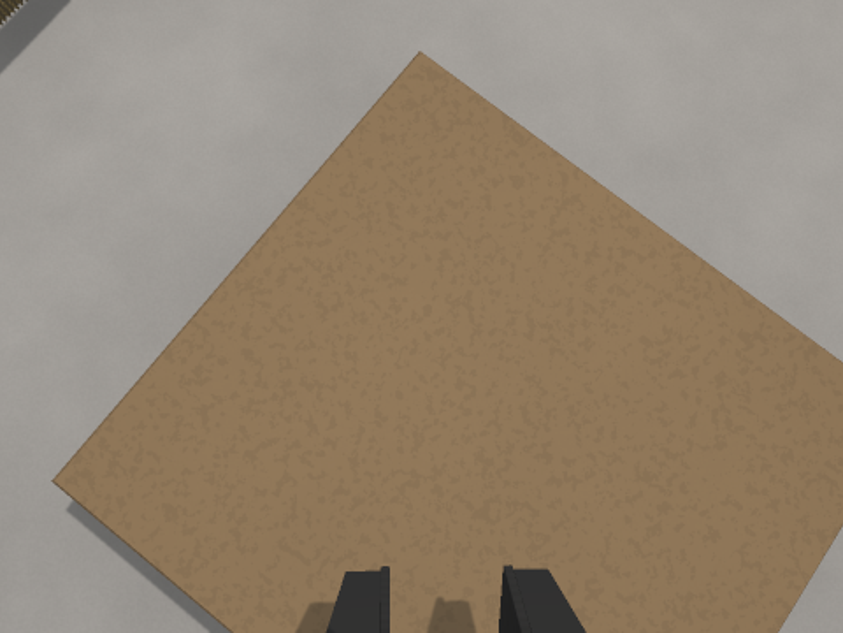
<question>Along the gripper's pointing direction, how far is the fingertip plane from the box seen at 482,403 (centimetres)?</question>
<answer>3.8 cm</answer>
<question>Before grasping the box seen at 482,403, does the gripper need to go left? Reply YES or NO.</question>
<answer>NO</answer>
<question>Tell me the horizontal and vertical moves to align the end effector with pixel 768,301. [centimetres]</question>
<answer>right: 9.8 cm / up: 3.3 cm</answer>
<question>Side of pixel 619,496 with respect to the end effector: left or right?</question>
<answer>right</answer>
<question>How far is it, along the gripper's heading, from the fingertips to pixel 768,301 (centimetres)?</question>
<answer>7.2 cm</answer>
